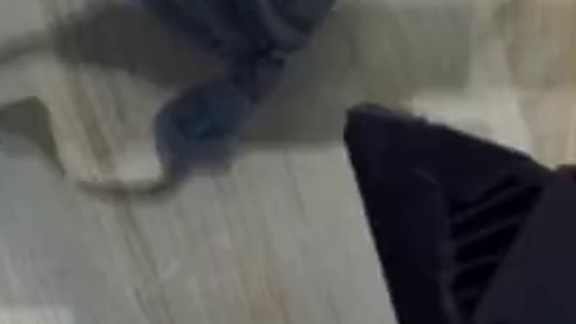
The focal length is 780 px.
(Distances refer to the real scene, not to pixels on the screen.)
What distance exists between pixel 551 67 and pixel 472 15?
0.100ft

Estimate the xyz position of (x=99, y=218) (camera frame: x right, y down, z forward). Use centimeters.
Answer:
(-6.3, 1.9, 25.8)

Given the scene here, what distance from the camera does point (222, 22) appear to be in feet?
0.594

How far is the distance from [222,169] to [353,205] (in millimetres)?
44

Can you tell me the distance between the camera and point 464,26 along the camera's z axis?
0.257 m

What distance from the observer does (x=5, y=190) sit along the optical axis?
0.251 meters

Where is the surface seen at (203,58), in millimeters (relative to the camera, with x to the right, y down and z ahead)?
(-27, -33, 249)

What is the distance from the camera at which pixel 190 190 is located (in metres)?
0.259

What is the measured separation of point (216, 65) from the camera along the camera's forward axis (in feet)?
0.816

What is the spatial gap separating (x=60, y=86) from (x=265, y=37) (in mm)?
89

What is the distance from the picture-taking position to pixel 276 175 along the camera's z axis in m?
0.261

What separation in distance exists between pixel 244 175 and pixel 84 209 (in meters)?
0.054

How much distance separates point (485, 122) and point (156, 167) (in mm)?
107

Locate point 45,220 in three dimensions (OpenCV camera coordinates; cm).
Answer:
(-8.1, 2.0, 25.6)

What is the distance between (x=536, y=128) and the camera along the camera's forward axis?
0.268 metres

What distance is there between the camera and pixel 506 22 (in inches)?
10.15

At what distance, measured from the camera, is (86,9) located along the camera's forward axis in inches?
9.45

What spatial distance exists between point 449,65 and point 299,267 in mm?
82
